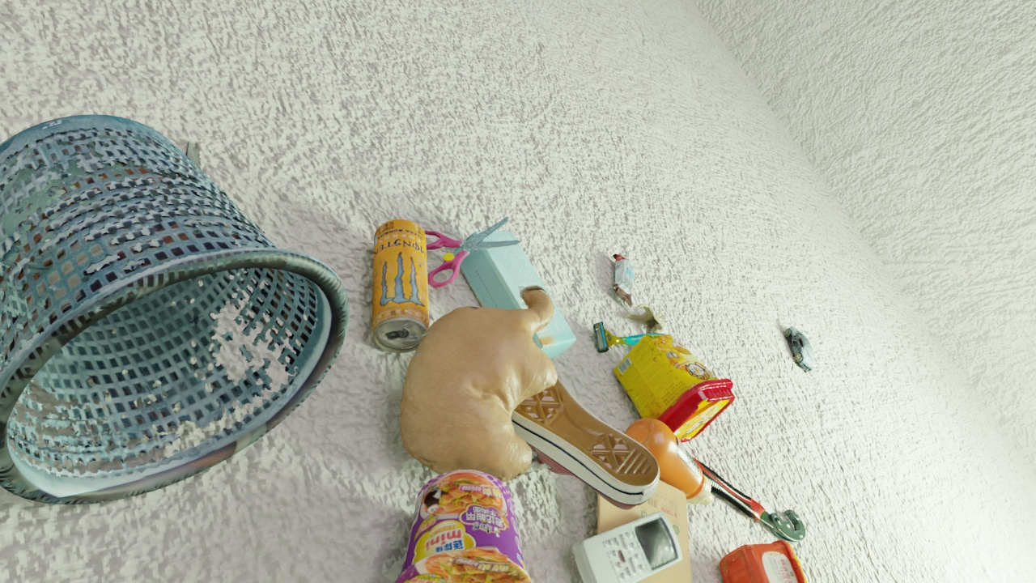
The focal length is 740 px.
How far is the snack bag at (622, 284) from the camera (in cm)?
117.5
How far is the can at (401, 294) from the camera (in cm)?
78.6
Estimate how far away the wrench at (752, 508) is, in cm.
103.3
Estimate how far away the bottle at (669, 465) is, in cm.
92.6
